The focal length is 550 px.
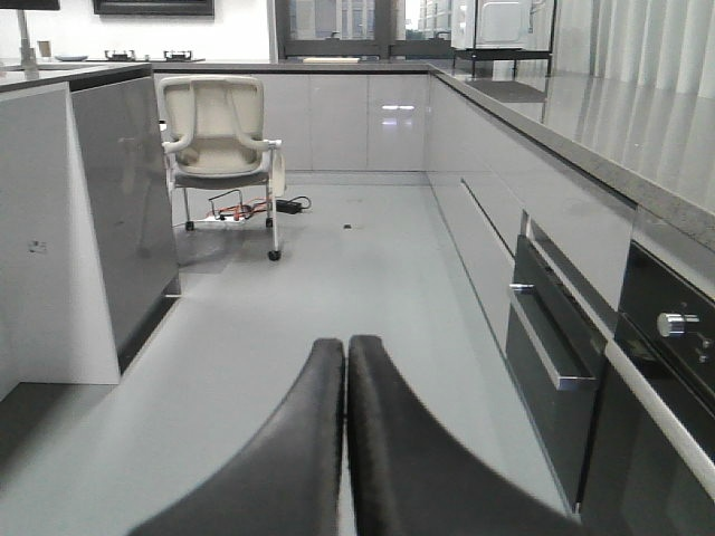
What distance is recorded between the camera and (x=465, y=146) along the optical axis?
2290 millimetres

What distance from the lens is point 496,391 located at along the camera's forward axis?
1.665 metres

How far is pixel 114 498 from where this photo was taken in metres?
1.306

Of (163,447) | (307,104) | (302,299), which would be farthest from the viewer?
(307,104)

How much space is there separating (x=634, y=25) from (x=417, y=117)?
68.76 inches

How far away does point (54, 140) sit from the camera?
4.789ft

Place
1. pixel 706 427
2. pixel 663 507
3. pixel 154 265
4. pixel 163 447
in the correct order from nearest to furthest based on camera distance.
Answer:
1. pixel 706 427
2. pixel 663 507
3. pixel 163 447
4. pixel 154 265

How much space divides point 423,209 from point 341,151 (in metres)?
0.839

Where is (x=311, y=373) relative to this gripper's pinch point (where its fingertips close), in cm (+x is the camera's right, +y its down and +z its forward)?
(-0.6, -0.7, -2.1)

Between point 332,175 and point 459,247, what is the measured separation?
5.356 ft

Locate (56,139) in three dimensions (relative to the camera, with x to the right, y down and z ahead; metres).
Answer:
(-0.754, -0.275, 1.458)

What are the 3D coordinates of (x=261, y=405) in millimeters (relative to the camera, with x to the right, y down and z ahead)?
(-240, 473, 1615)

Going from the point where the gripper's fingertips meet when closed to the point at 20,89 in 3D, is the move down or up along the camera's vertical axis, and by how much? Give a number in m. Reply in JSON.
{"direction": "up", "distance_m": 0.386}

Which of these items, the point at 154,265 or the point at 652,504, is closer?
the point at 652,504

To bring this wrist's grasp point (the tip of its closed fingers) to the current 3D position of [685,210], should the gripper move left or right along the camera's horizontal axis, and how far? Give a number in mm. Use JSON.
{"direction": "right", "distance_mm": 429}

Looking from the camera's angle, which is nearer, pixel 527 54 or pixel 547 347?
pixel 547 347

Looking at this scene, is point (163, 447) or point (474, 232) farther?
point (474, 232)

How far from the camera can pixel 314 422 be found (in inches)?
3.24

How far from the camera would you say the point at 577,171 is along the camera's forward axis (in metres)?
1.062

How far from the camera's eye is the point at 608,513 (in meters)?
0.948

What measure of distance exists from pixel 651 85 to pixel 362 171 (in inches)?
84.52

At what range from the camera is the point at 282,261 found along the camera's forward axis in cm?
263.6

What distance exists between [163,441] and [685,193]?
1338 mm

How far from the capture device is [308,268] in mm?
2558

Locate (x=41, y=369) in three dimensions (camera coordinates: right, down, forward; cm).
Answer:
(-94.2, 39.1, 173.6)

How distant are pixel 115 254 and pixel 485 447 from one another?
1.210 metres

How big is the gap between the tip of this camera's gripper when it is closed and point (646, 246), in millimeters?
804
